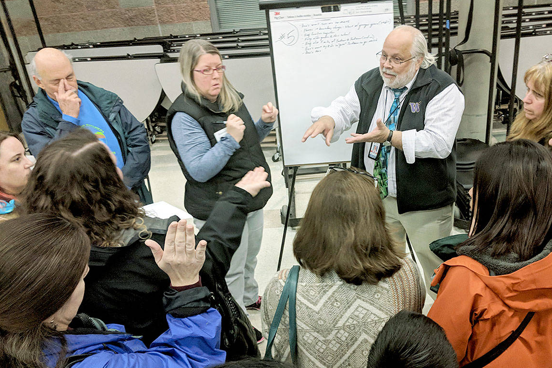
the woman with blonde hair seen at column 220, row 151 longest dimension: 5 feet.
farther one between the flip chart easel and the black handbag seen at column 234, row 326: The flip chart easel.
